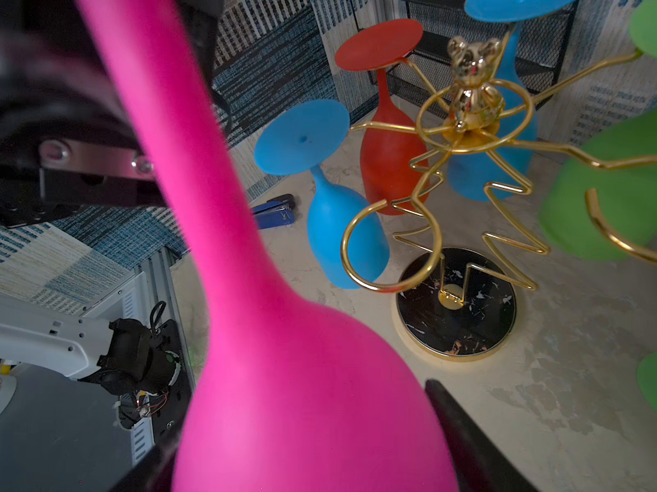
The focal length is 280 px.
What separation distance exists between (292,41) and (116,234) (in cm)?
56.4

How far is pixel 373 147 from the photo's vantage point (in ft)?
0.978

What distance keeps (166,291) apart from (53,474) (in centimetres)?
32.9

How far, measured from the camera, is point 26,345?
1.041 ft

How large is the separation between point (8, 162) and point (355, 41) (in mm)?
262

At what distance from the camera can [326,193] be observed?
25.0 cm

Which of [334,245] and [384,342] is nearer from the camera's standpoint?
[384,342]

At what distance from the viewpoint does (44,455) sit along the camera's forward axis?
0.498m

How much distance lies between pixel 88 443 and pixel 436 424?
0.674 m

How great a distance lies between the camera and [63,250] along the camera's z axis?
1.926 feet

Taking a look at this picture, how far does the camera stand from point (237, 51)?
54.7cm

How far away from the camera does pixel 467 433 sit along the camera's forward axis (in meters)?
0.064

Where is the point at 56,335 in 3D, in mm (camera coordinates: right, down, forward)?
(-336, 104, 337)

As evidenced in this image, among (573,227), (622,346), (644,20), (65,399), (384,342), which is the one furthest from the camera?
(65,399)

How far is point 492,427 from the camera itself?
32.5 cm

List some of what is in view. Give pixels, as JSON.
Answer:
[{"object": "red glass", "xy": [387, 167]}]

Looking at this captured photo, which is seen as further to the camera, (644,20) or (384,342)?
(644,20)

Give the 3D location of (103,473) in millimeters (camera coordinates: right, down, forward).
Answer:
(-365, 346, 446)
